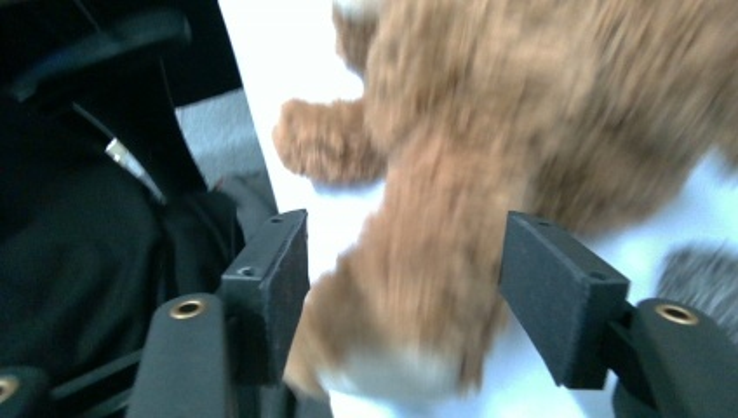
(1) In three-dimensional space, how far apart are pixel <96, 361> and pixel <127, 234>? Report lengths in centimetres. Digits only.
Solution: 9.9
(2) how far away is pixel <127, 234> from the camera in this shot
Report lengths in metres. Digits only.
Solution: 0.284
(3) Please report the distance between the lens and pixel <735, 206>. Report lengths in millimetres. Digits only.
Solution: 170
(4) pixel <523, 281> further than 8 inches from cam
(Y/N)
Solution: N
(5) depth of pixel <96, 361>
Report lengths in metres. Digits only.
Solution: 0.217
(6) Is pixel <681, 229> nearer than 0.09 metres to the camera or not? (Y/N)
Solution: N
